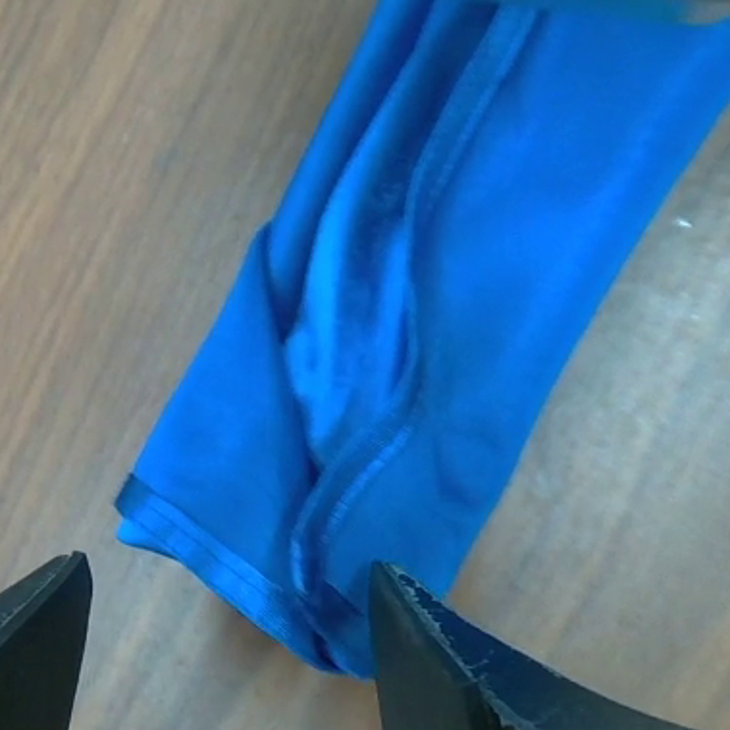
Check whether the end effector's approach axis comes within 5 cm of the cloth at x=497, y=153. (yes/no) No
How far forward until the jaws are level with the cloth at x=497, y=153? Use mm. 90 mm
